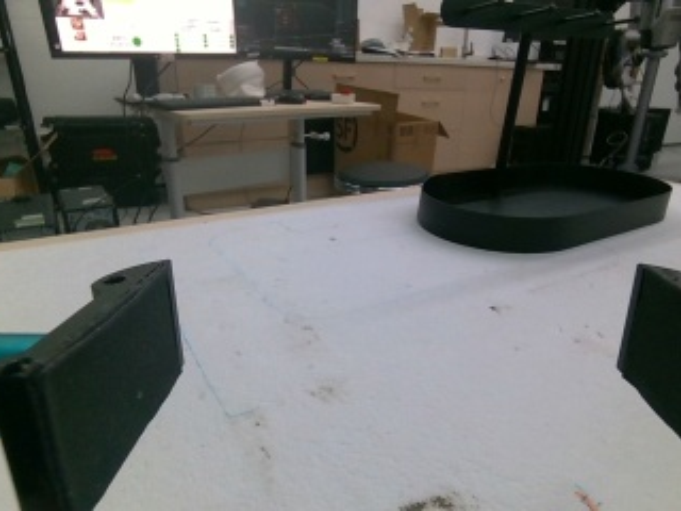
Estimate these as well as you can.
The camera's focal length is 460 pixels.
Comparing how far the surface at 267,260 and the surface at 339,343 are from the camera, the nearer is the surface at 339,343.
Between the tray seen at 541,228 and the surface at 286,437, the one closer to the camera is the surface at 286,437.
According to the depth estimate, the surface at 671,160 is 3.452 metres from the camera.
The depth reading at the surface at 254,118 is 1.500 metres.
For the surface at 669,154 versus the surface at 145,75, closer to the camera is the surface at 145,75.
